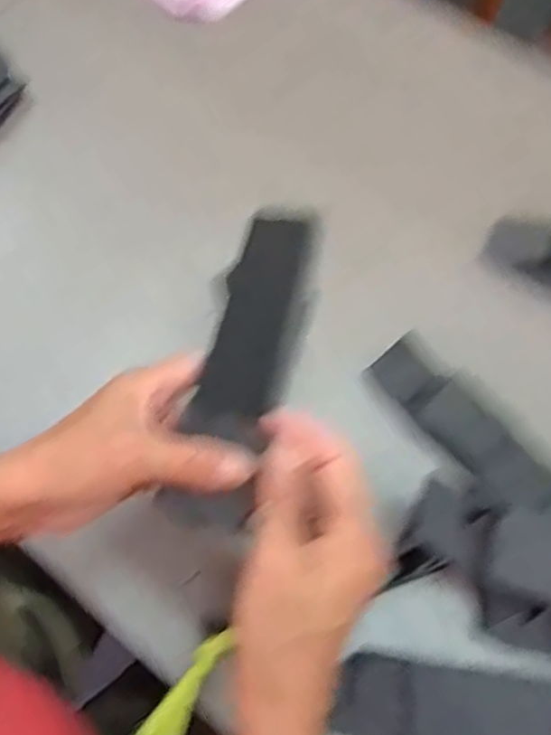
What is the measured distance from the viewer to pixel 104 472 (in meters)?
0.347

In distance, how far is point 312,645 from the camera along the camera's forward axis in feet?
1.057

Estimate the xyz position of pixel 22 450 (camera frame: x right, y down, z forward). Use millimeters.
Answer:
(-128, 41, 349)

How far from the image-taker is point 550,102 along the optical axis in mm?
586

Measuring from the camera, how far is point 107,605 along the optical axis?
0.467 meters

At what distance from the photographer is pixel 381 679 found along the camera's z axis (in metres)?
0.464

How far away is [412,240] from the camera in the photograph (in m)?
0.630

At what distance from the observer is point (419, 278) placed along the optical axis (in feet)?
2.052

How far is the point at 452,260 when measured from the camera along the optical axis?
0.614 metres

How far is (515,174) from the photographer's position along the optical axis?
1.948ft

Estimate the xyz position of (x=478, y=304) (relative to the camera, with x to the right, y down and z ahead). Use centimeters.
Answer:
(16.1, -5.5, 60.9)

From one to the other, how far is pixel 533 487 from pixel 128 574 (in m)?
0.270

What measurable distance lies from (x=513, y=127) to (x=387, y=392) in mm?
249

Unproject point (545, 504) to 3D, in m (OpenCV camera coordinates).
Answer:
(0.169, 0.084, 0.499)

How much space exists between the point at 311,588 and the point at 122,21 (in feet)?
1.847
